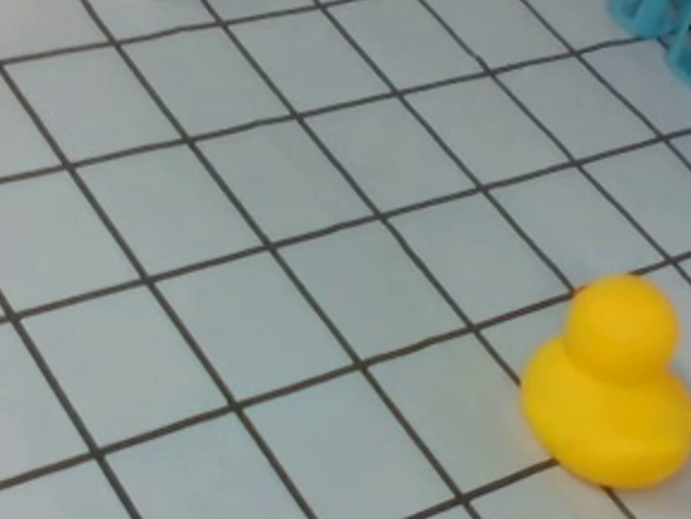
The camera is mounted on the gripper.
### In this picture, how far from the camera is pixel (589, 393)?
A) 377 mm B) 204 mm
A

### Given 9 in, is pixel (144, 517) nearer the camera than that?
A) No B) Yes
A

